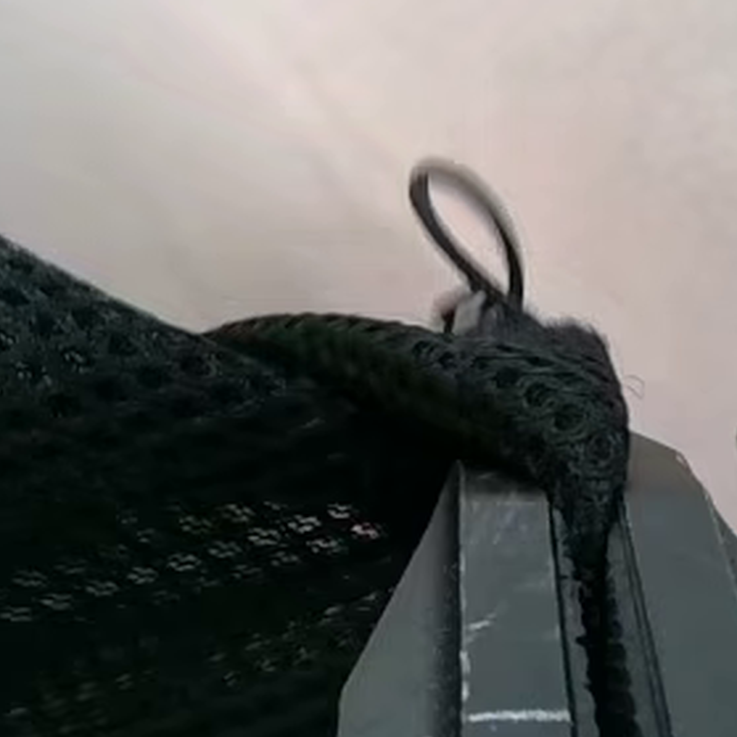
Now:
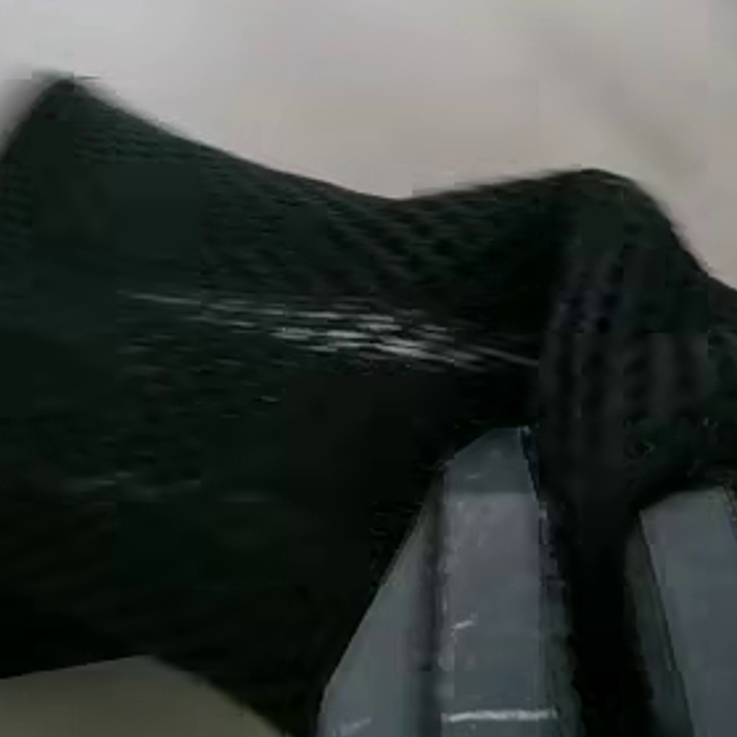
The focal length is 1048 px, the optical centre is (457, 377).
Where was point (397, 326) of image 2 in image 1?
moved
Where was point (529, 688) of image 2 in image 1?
on the gripper
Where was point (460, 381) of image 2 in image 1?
moved
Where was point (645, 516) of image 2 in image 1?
on the gripper
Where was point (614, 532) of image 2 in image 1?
on the gripper
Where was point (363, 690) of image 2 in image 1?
on the gripper
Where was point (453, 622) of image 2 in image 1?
on the gripper
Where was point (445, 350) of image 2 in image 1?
moved
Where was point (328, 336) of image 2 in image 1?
moved
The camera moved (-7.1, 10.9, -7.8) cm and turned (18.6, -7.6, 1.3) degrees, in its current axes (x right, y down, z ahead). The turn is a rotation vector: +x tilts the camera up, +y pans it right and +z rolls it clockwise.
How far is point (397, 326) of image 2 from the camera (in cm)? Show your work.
Same point in image 1: it moved, so can't triangulate
Estimated depth ≈ 11.8 cm
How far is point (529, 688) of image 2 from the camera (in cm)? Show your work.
Same point in image 1: it moves with the camera, so can't triangulate
Estimated depth ≈ 6.3 cm
